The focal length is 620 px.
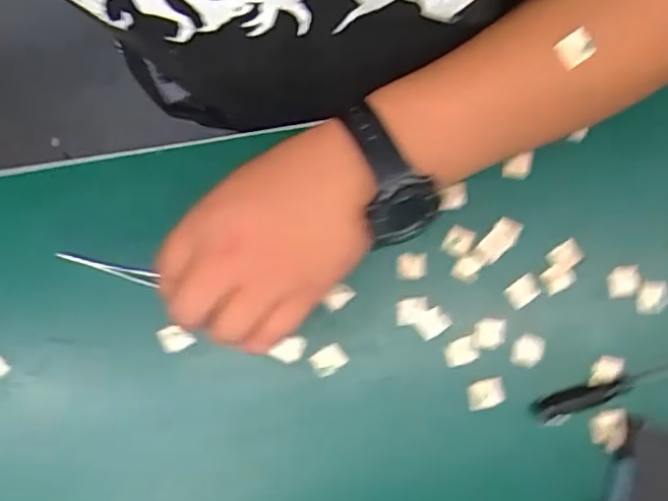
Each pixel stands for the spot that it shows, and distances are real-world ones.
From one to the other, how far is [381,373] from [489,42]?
0.700 ft

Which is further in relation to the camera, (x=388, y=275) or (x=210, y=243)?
(x=388, y=275)

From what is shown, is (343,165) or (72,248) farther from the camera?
(72,248)

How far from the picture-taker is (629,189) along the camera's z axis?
0.471m

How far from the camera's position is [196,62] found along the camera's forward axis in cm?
38.9

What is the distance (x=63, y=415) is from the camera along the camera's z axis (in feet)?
1.320

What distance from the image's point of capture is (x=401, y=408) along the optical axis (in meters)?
0.401

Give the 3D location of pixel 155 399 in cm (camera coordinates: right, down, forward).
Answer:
(-11.6, 9.7, 40.6)

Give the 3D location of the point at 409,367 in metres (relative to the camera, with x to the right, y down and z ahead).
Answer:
(0.049, 0.075, 0.405)

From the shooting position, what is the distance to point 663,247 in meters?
0.416

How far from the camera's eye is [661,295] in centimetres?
40.8

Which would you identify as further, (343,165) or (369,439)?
(369,439)

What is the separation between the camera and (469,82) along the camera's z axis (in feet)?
1.131

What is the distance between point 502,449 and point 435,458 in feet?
0.138

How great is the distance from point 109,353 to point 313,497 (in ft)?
0.532

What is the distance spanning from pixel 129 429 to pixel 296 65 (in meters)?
0.255

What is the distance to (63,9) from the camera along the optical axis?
3.219ft

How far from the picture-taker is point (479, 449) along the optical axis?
15.27 inches

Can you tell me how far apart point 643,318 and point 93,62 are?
90.3 cm

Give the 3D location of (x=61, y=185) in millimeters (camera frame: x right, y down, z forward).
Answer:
(-177, -42, 402)

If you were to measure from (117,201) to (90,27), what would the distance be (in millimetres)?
716
